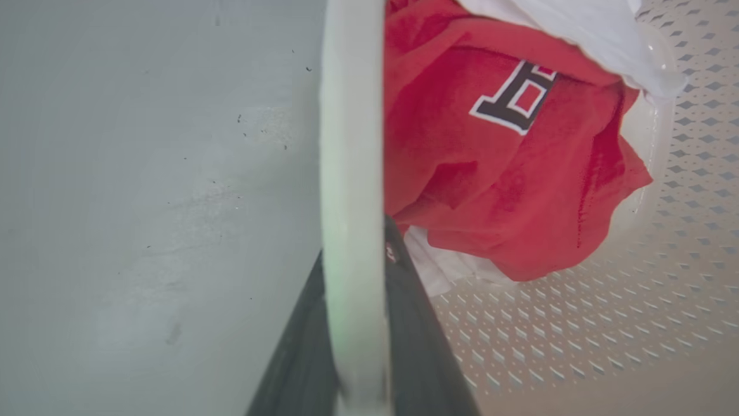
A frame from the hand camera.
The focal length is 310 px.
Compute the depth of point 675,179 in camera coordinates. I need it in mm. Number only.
247
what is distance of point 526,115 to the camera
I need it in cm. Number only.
14.9
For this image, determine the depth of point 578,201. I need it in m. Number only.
0.187
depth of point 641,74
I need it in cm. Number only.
15.4
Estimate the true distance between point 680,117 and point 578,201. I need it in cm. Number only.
15.5
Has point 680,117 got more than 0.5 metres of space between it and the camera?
No
